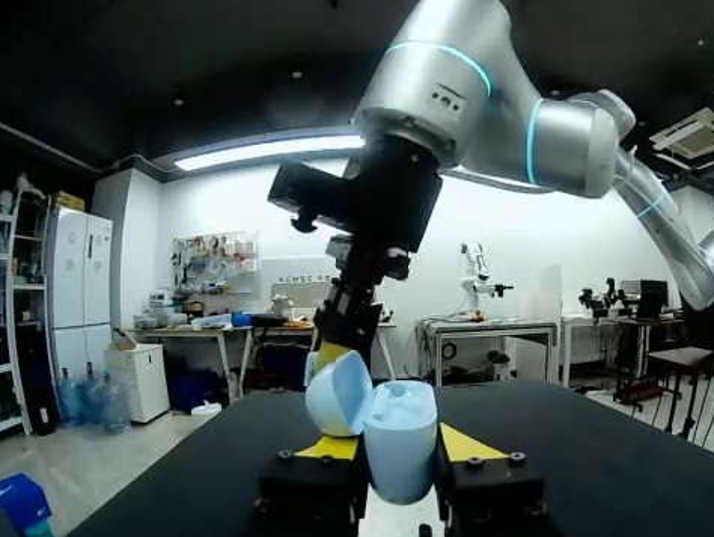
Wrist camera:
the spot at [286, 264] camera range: 3.162 meters
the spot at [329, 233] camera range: 3.197 meters
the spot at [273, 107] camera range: 2.989 meters
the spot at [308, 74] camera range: 2.725 meters
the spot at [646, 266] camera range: 2.833 meters
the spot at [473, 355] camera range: 2.932 meters
